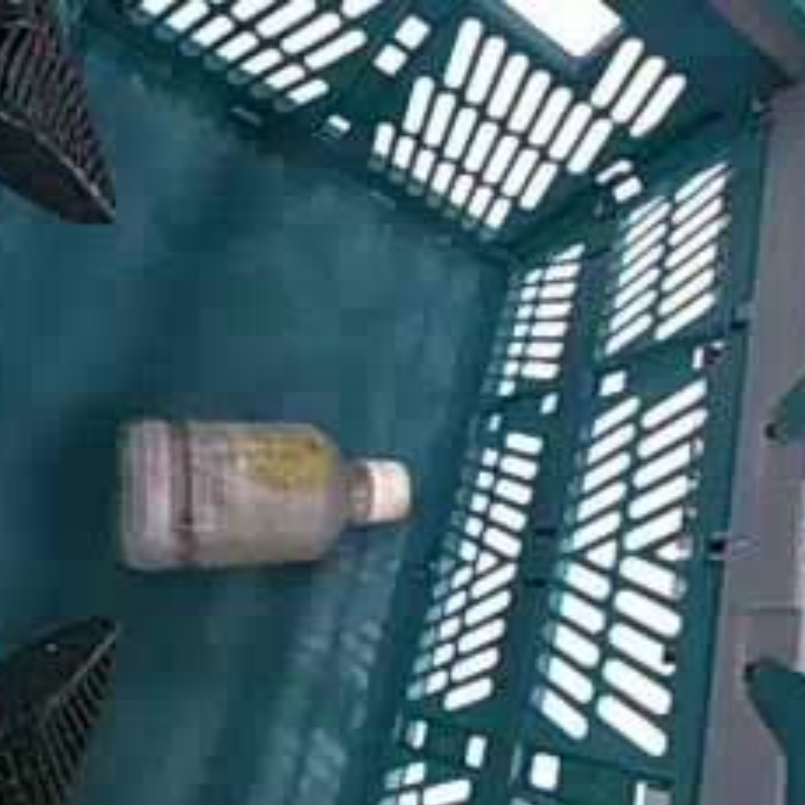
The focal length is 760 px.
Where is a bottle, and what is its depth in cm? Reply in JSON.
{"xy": [236, 498], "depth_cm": 34.0}
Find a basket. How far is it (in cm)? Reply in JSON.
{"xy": [243, 281], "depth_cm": 41.4}
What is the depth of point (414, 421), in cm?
45.4
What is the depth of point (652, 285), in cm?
35.7
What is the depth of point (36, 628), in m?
0.34
